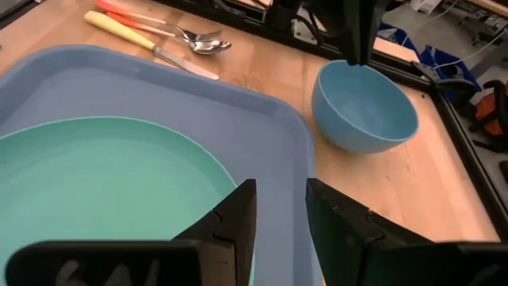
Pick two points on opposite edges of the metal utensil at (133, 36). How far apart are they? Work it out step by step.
Actual span ~ 21.6 cm
Endpoints: (86, 13), (218, 79)
Span in the image = sqrt((218 - 86)**2 + (79 - 13)**2) = 148 px
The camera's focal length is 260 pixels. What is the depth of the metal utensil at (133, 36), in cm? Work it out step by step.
Distance = focal length * actual span / span in the image = 260 * 21.6 / 148 = 37.9 cm
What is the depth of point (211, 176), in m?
0.261
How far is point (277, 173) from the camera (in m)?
0.313
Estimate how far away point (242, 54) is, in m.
0.441
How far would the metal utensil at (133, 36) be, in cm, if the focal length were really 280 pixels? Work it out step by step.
Distance = focal length * actual span / span in the image = 280 * 21.6 / 148 = 40.9 cm
